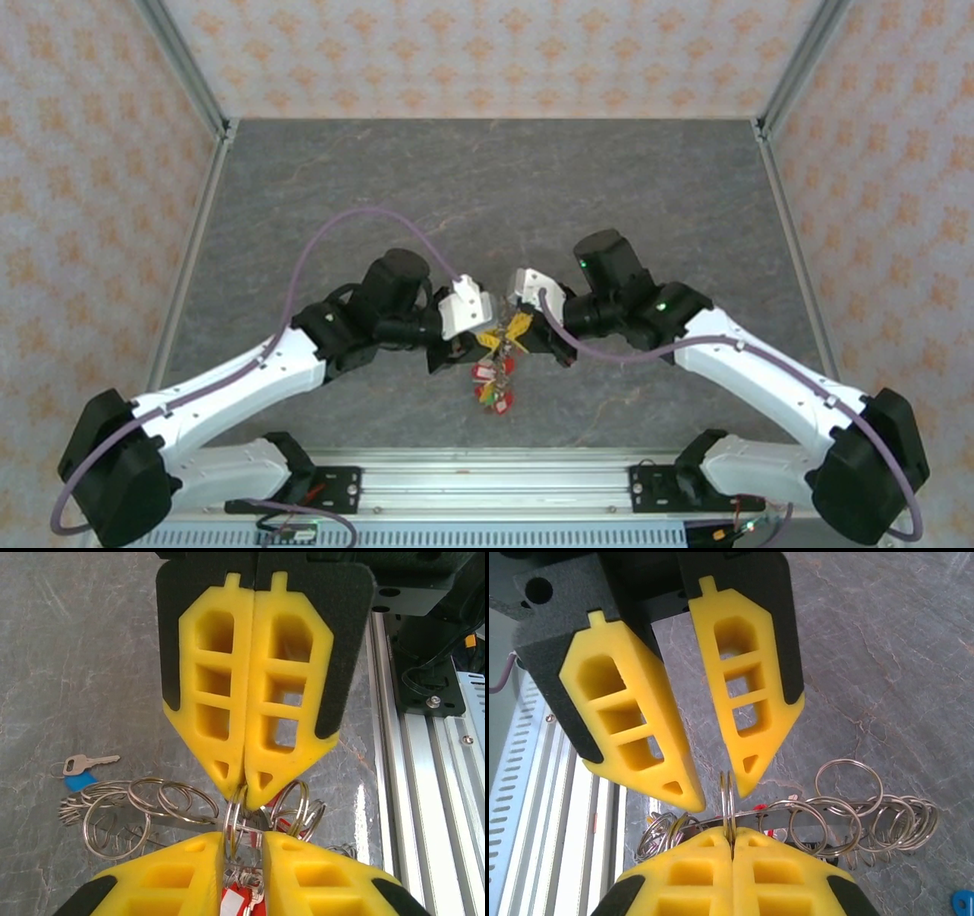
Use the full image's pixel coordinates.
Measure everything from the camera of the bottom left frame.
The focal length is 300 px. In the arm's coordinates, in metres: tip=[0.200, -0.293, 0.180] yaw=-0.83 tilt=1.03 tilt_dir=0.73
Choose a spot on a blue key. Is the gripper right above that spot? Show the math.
Blue key: pixel (79, 770)
Going straight down, the gripper lands at: (242, 894)
Error right in the picture ≈ -0.158 m
Error up in the picture ≈ 0.107 m
Picture right, in the arm's axes = (cos(yaw), sin(yaw)) = (cos(-0.83), sin(-0.83)) = (0.675, -0.738)
Picture up, in the arm's axes = (-sin(yaw), cos(yaw)) = (0.738, 0.675)
Move = error right × picture right + error up × picture up = -0.158 × (0.675, -0.738) + 0.107 × (0.738, 0.675) = (-0.028, 0.189) m
Target = tip + move = (0.200, -0.293) + (-0.028, 0.189) = (0.172, -0.104) m
Distance to move = √((-0.028)² + 0.189²) = 0.191 m
Lined up (within 0.02 m)? 0.191 ≥ 0.02, so no
